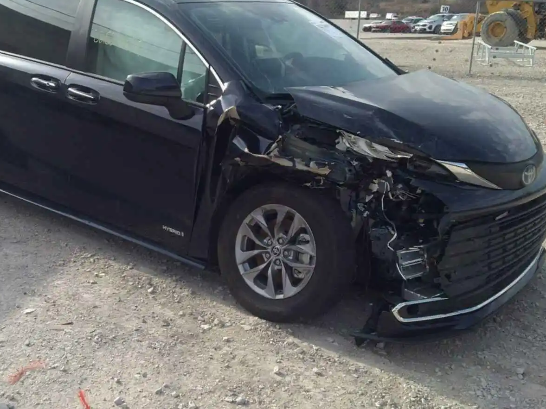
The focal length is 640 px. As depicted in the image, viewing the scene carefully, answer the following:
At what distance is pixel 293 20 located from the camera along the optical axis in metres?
4.48

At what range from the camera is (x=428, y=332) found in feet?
10.6

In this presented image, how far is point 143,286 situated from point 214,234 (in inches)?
25.0

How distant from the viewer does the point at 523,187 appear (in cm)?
344

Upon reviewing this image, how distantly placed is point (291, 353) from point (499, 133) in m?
1.63

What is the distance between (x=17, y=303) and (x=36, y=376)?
0.78 meters

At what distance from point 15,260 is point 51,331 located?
1.03 meters

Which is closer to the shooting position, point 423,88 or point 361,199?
point 361,199

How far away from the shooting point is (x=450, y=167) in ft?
10.6

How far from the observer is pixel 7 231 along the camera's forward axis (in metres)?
4.66

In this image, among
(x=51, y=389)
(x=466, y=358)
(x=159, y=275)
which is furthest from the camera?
(x=159, y=275)

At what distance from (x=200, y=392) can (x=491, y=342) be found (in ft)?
5.44

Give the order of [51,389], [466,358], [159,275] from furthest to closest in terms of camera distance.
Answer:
1. [159,275]
2. [466,358]
3. [51,389]

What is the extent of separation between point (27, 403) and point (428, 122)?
2.39 metres

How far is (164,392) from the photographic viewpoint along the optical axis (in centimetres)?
300

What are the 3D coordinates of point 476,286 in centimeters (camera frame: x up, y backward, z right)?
(-41, -333, 102)

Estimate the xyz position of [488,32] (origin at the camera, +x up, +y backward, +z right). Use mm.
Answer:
(6263, -23401, 7784)

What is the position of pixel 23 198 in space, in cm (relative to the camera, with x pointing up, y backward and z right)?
(4, -463, -186)

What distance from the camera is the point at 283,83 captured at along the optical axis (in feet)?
12.2

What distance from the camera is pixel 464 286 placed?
3.28 m

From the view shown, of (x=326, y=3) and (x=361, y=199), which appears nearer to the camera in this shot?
(x=361, y=199)

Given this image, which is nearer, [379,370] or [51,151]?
[379,370]

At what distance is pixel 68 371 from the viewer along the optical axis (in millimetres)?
3076
